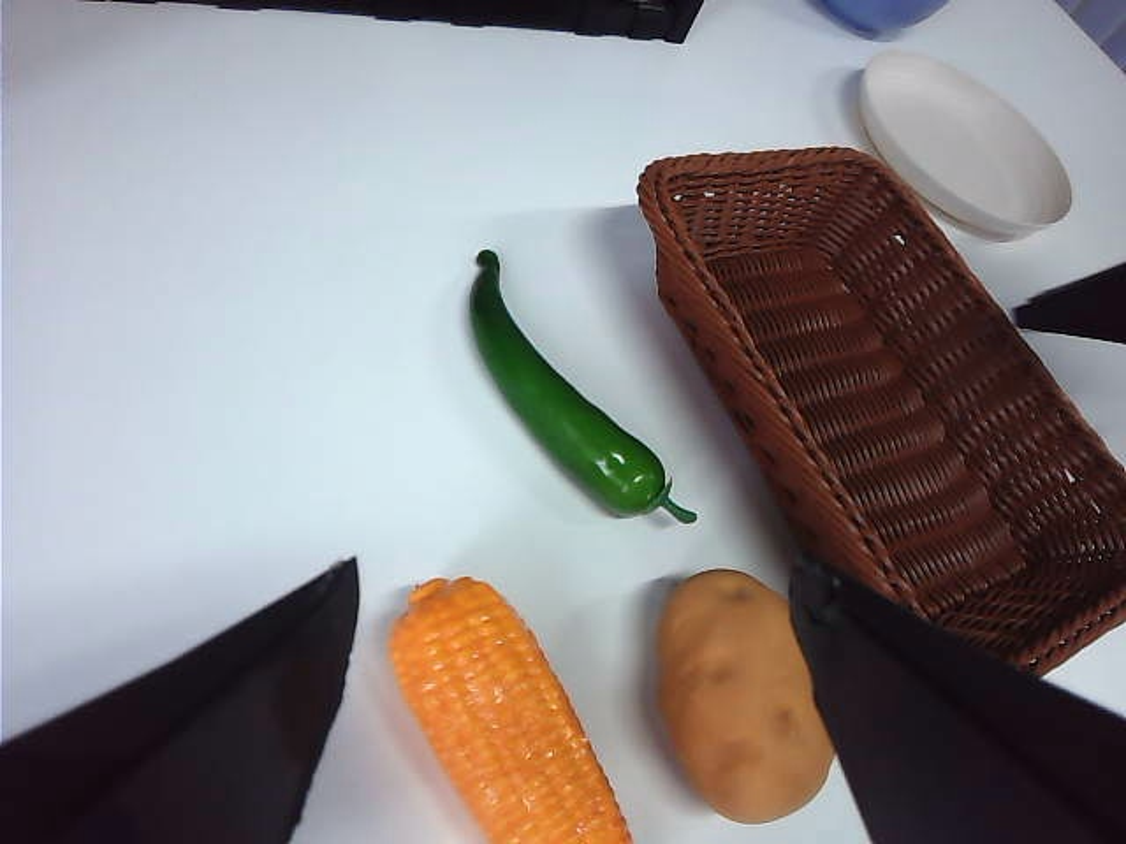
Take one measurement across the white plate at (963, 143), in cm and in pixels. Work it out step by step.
Real size ≈ 20.0 cm
Edges: (872, 60), (1046, 227)
Apparent size = √((1046 − 872)² + (227 − 60)²) = 241 px
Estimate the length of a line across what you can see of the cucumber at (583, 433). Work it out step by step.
Real size ≈ 14.2 cm
Edges: (470, 292), (648, 514)
Apparent size = √((648 − 470)² + (514 − 292)²) = 285 px
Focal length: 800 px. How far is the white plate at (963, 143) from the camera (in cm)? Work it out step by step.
Depth = focal length × real size / apparent size = 800 × 20.0 / 241 = 66.4 cm
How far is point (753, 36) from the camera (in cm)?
66.9
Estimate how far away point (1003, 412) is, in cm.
43.3
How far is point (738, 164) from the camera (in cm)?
43.5
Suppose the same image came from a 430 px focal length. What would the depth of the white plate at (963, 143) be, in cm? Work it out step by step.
Depth = focal length × real size / apparent size = 430 × 20.0 / 241 = 35.7 cm
